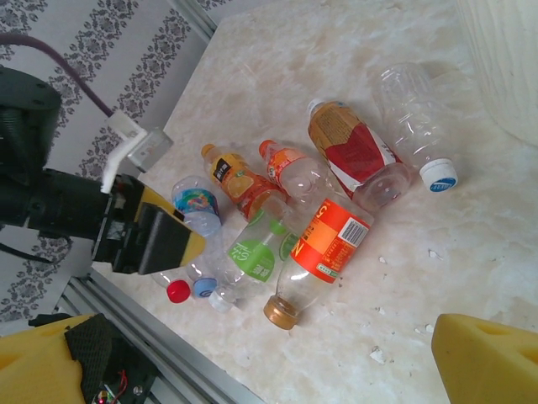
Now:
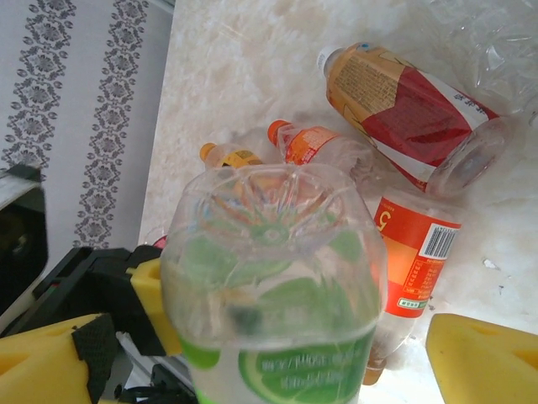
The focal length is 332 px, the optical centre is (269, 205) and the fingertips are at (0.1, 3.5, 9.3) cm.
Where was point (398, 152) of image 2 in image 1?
[341, 171]
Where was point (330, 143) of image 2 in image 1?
[302, 160]
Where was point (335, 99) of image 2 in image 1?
[313, 132]
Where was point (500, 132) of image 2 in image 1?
[402, 173]
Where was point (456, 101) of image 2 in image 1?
[381, 148]
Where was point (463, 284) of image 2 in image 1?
[363, 271]
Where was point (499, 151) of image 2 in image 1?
[404, 190]
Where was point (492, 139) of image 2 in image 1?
[396, 175]
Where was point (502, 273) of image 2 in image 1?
[387, 266]
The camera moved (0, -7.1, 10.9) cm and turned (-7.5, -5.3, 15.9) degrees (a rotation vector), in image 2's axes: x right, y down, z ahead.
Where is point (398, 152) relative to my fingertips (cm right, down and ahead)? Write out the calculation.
Match in image 1: (341, 171)
Lens distortion: small
Without the rotation = (341, 171) rotated by (7.5, 5.3, -15.9) degrees = (357, 101)
Shift in y = 101 - 152 = -51 px
Pixels from centre = 101 - 205 = -104 px
Depth = (focal length · move down - pixels from centre · move ahead) / shift = (332 · (-7.1) - (-104) · 10.9) / (-51) = (-2357.2 - (-1133.6)) / (-51) = -1223.6 / (-51) = 24.0 cm
Right of the camera = (x - centre x) · depth / focal length = (398 - 269) · 24.0 / 332 = 9.3 cm
Down from the camera = (y - centre y) · depth / focal length = (152 - 205) · 24.0 / 332 = -3.8 cm
From the fingertips = (right, down, depth) - fingertips = (9.3, -3.8, 24.0) - (0.1, 3.5, 9.3) = (9.2, -7.3, 14.7) cm
Would the fingertips close on that exact spot? no
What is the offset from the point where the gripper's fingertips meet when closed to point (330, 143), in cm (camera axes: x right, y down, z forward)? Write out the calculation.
Match in image 1: (302, 160)
Lens distortion: small
Without the rotation = (302, 160) rotated by (7.5, 5.3, -15.9) degrees = (314, 102)
Shift in y = 102 - 143 = -41 px
Pixels from centre = 102 - 205 = -103 px
Depth = (focal length · move down - pixels from centre · move ahead) / shift = (332 · (-7.1) - (-103) · 10.9) / (-41) = (-2357.2 - (-1122.7)) / (-41) = -1234.5 / (-41) = 30.1 cm
Right of the camera = (x - centre x) · depth / focal length = (330 - 269) · 30.1 / 332 = 5.5 cm
Down from the camera = (y - centre y) · depth / focal length = (143 - 205) · 30.1 / 332 = -5.6 cm
From the fingertips = (right, down, depth) - fingertips = (5.5, -5.6, 30.1) - (0.1, 3.5, 9.3) = (5.4, -9.1, 20.8) cm
Would the fingertips close on that exact spot? no
